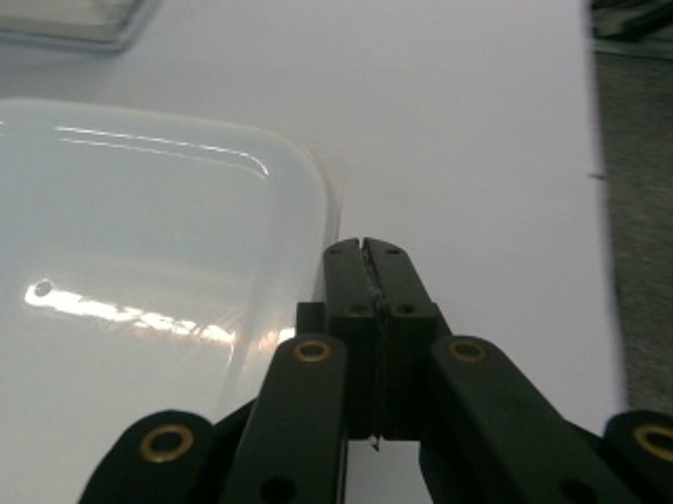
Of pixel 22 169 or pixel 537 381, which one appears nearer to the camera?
pixel 537 381

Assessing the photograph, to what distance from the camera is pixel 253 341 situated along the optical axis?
15.9 cm

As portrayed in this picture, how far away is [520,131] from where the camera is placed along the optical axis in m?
0.205

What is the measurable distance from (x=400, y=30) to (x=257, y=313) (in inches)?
6.63

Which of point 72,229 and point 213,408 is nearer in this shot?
point 213,408

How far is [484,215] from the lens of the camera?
0.185 m

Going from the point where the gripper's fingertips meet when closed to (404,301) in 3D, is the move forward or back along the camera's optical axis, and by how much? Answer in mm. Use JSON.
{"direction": "back", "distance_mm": 29}

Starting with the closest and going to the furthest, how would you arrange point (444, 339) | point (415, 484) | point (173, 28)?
point (444, 339) → point (415, 484) → point (173, 28)

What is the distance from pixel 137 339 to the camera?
0.540 feet

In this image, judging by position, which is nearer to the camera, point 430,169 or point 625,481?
point 625,481

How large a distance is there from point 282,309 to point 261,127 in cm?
8.6

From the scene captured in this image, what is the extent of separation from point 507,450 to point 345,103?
18.9 centimetres

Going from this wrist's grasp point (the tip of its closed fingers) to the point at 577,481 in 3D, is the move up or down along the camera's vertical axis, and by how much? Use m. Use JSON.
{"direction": "down", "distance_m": 0.017}

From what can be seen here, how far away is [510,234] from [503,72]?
9.1cm

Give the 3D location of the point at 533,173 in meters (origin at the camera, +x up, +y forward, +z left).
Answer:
(0.033, 0.195, -0.083)

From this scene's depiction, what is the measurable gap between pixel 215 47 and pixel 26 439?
0.196 m

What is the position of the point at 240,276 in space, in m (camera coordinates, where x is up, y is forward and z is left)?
(-0.009, 0.174, 0.037)

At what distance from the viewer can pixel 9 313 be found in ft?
0.559

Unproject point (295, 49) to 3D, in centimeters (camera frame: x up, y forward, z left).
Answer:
(10.5, 23.4, 2.1)

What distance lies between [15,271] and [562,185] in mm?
226

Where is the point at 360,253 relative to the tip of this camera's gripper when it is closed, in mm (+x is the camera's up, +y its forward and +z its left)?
(6, 3, -1)

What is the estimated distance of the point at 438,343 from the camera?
7.4cm

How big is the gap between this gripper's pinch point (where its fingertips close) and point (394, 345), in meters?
0.036

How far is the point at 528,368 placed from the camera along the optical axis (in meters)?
0.156

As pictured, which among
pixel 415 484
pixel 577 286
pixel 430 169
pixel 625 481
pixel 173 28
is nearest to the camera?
pixel 625 481

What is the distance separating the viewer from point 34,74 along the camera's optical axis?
23.2 cm

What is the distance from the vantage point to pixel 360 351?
0.261 ft
